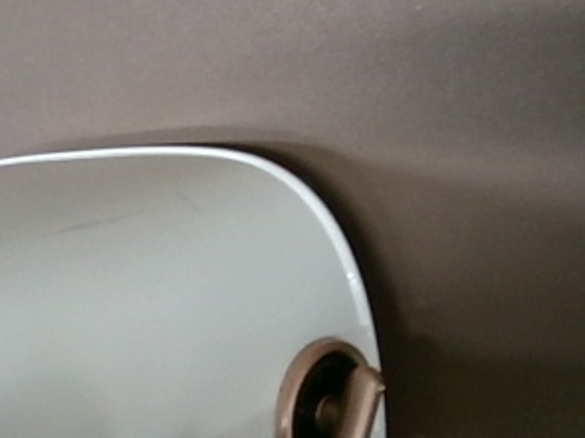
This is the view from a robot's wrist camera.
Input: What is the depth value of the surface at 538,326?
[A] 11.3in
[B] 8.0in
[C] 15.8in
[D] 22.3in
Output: B
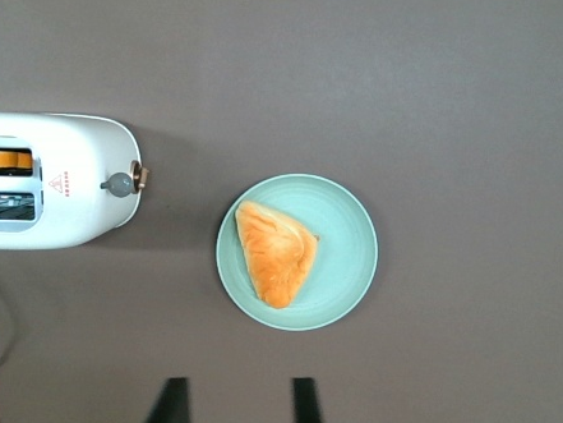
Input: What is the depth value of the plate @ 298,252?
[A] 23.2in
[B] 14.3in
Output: A
